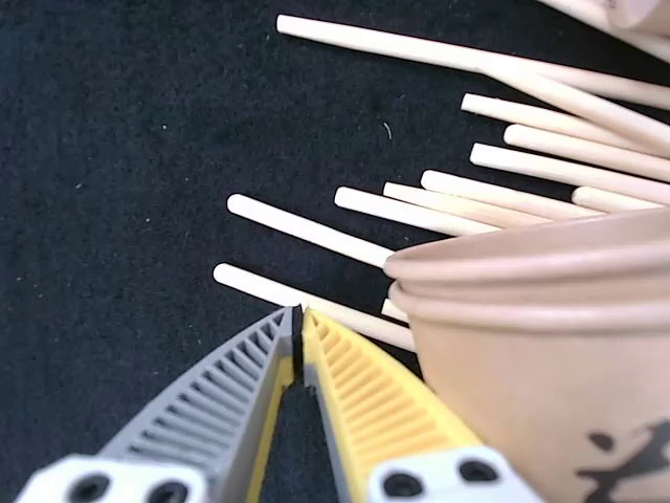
In this photo, of the surface at column 356, row 325 and the surface at column 434, row 486, the one closer to the camera is the surface at column 434, row 486.
The depth at the surface at column 302, row 145 is 0.140 m.
The surface at column 29, row 433 has a depth from the camera of 0.141 m.
From the lens, the surface at column 85, row 306 is about 0.142 m away.
In this image, the depth of the surface at column 660, row 195 is roughly 0.128 m.
Seen from the camera, the surface at column 123, row 22 lies at a depth of 0.150 m.
